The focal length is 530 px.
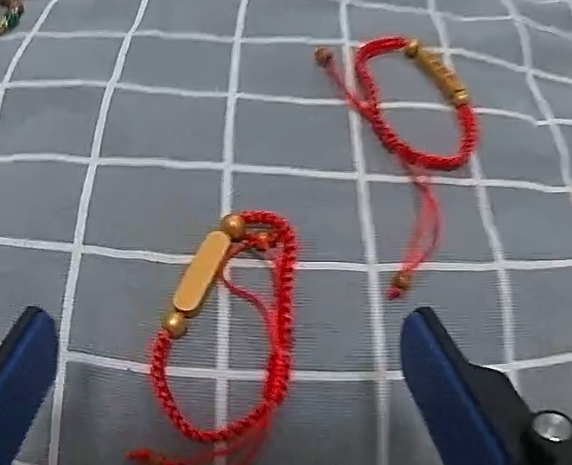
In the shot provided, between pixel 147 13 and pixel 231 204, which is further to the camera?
pixel 147 13

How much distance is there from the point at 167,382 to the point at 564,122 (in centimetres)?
20.6

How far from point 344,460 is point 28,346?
0.324 feet

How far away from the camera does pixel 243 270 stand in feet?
0.561

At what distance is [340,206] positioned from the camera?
18.7cm

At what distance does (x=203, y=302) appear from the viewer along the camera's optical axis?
16.4 centimetres

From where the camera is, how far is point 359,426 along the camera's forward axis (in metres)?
0.154

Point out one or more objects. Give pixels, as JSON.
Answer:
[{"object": "red cord bracelet", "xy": [230, 334]}]

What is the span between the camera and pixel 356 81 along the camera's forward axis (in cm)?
21.7

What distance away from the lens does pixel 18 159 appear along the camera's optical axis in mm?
182

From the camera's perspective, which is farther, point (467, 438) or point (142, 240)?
point (142, 240)

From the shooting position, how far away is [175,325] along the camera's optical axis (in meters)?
0.157

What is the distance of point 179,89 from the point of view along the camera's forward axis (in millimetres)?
205

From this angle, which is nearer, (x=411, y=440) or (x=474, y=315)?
(x=411, y=440)

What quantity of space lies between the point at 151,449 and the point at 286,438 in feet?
0.129

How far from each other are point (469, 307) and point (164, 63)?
15.5 cm

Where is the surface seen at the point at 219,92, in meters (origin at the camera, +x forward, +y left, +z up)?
(0.207, 0.026, 0.056)

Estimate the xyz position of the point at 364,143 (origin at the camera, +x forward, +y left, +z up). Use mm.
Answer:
(202, -30, 34)
